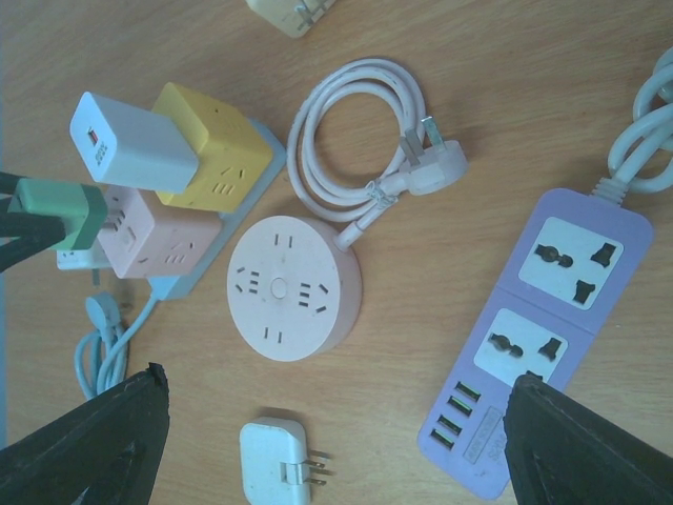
Is the spot at pixel (574, 204) more than 4.4in from where the picture was taken?
Answer: Yes.
what is distance of the spot at pixel (228, 359) to the camera
Answer in inches.
Answer: Maybe 13.8in.
I want to know how far the spot at pixel (376, 310) is from the camera. Answer in inches.
Answer: It's about 10.9in away.
When you look at this photo, can you tell me which of the two, the spot at pixel (191, 261) or the spot at pixel (552, 76), is positioned farther away from the camera that took it?
Answer: The spot at pixel (191, 261), I'd say.
Checking: how far is the spot at pixel (217, 416) from my camera right now? Answer in inches.
Answer: Around 14.1in.
Tell me how far into the scene the spot at pixel (225, 375) sits, measured from the camera. Answer in inches.
Answer: 13.9in.
How much is the distance from the spot at pixel (574, 204) to the spot at pixel (217, 416)? Answer in inches.
Answer: About 12.5in apart.
